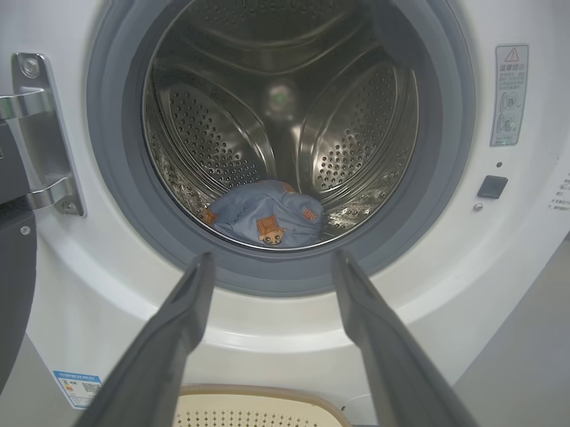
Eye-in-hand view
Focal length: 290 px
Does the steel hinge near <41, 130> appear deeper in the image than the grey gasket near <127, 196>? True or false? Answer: false
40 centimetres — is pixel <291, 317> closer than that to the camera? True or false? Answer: true
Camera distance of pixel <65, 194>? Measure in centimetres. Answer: 24.4
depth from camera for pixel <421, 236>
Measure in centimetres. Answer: 29.2
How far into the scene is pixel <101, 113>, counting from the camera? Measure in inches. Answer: 8.6
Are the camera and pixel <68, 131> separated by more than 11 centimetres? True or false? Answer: true
